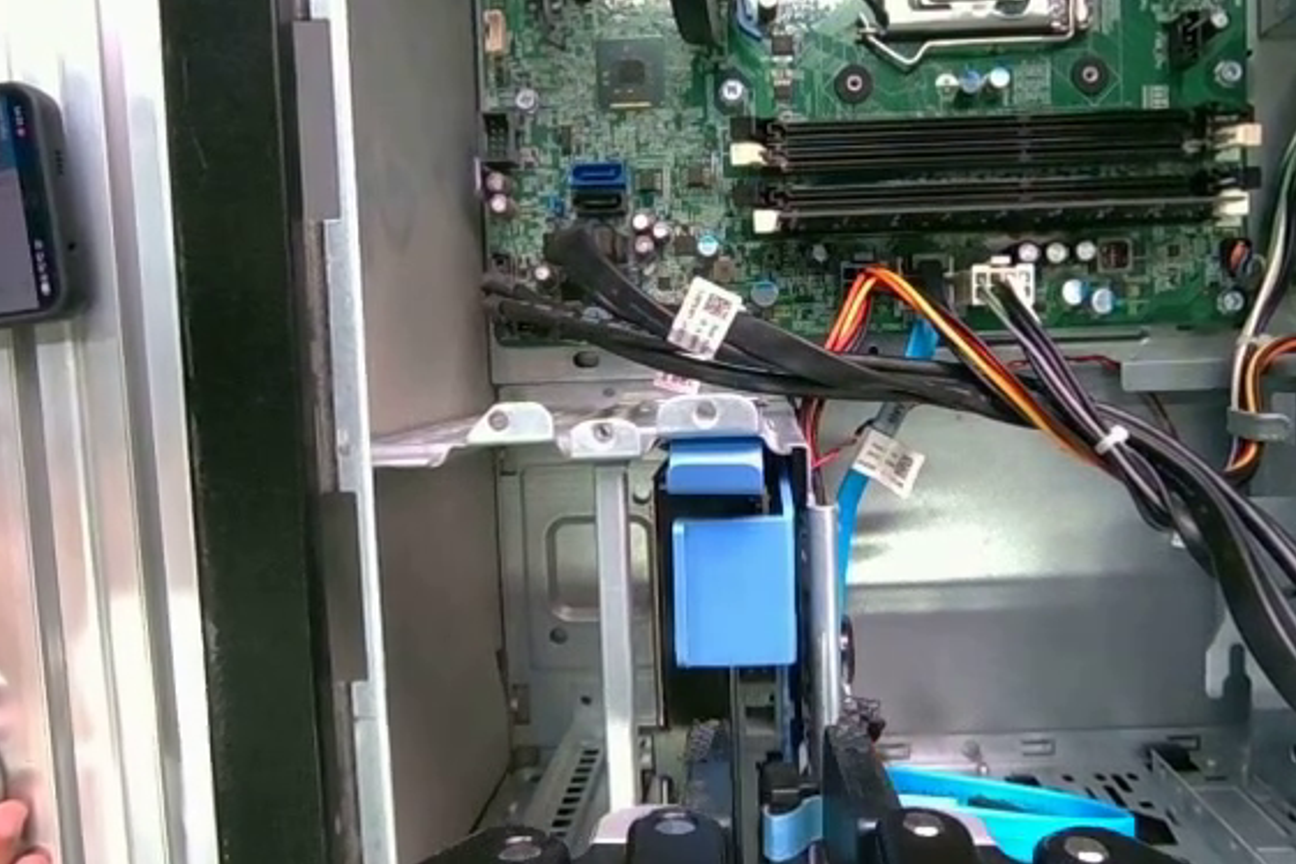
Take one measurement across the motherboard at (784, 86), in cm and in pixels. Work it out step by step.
Real size: about 24.3 cm
Edges: (481, 86), (1246, 86)
Apparent size = 1246 - 481 = 765 px
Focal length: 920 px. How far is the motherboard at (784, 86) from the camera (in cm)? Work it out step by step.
Distance from the camera = focal length * real size / apparent size = 920 * 24.3 / 765 = 29.2 cm
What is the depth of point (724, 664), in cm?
15.4
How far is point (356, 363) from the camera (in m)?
0.148
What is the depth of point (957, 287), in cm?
28.1
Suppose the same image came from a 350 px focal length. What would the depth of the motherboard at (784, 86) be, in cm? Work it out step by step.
Distance from the camera = focal length * real size / apparent size = 350 * 24.3 / 765 = 11.1 cm
